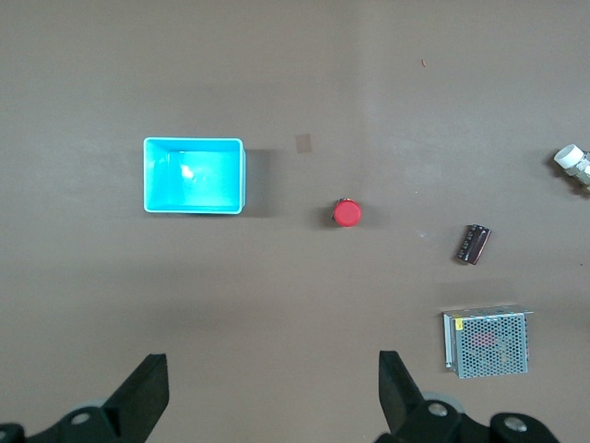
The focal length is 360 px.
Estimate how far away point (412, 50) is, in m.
0.565
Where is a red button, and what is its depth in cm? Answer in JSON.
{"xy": [347, 211], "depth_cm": 50.9}
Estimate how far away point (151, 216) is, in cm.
59.2
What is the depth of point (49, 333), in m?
0.609
